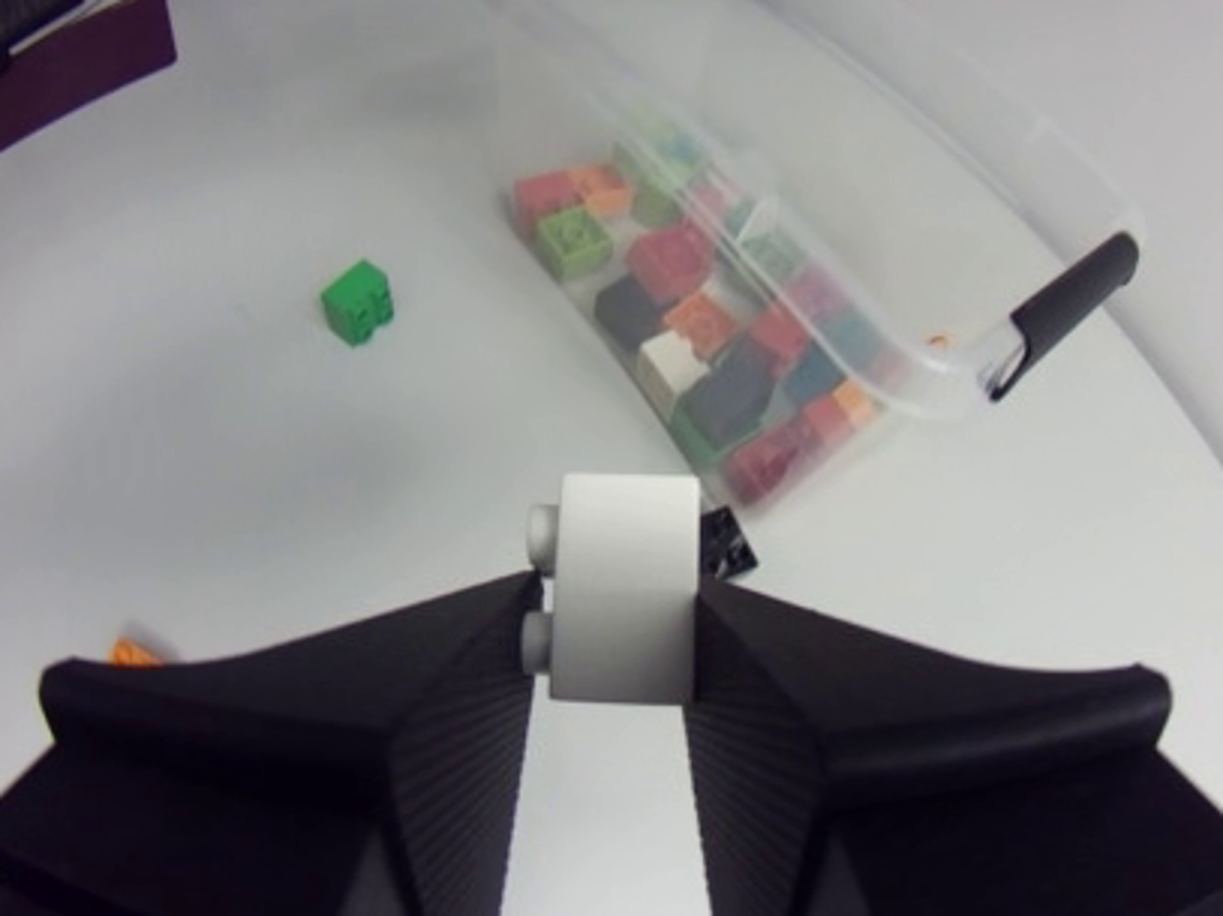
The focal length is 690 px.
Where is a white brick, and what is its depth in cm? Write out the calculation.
Position in the image: (629, 551)
Opposite edges: (613, 476), (613, 704)
Apparent size = 704 - 476 = 228 px
Physical size ≈ 3.2 cm
Depth = focal length * physical size / apparent size = 690 * 3.2 / 228 = 9.7 cm
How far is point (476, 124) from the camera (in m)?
0.45
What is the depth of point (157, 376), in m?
0.31
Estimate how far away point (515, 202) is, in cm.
37.4
